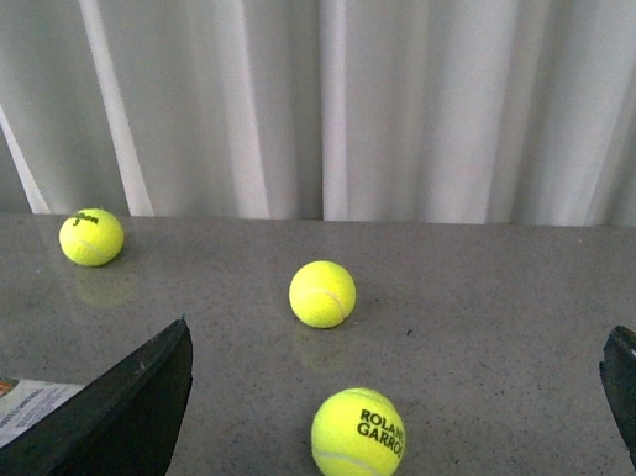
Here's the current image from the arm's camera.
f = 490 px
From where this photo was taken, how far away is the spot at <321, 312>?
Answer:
approximately 48.2 cm
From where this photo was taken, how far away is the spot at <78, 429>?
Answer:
approximately 7.1 cm
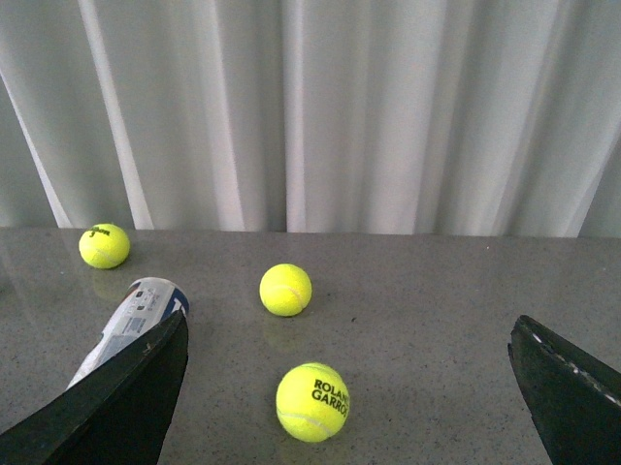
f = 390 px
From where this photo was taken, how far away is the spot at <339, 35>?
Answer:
approximately 55.6 cm
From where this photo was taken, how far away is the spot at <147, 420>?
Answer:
approximately 8.1 cm
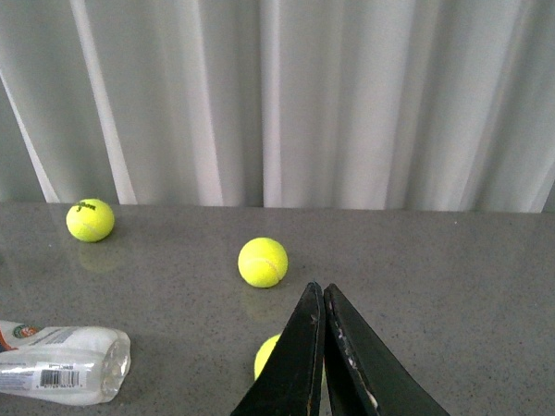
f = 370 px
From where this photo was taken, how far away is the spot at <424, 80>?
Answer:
approximately 61.5 cm
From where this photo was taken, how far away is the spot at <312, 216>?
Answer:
approximately 68.2 cm
